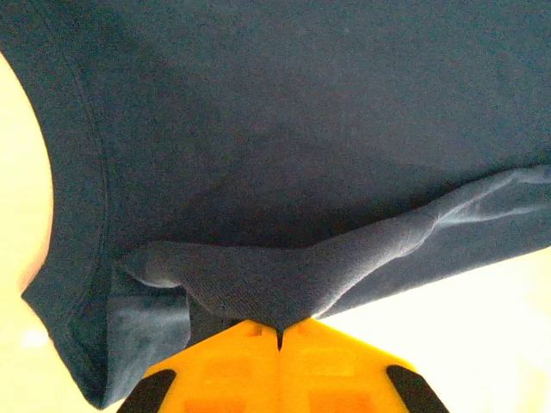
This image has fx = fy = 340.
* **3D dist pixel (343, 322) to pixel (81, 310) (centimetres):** 18.5
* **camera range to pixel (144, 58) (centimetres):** 17.0
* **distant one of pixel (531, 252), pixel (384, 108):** pixel (531, 252)
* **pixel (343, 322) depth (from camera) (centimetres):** 27.0
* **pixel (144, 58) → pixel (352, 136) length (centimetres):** 13.8
